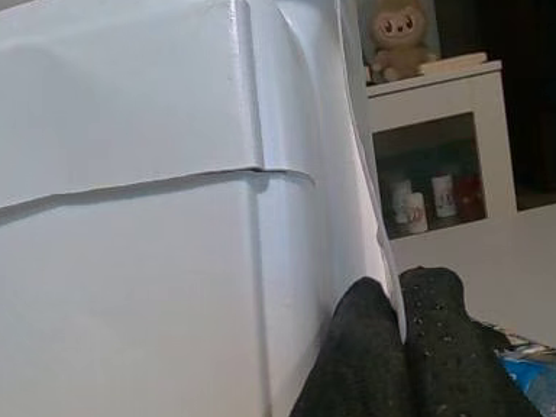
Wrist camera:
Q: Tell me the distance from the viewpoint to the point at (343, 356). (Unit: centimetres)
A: about 6.7 centimetres
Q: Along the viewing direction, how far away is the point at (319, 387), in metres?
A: about 0.064 metres
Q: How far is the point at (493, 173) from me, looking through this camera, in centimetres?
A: about 106.0 centimetres
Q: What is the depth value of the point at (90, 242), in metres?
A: about 0.091 metres
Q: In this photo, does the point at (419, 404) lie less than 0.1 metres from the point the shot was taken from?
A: yes
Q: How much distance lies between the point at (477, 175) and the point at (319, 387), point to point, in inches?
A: about 42.5 inches
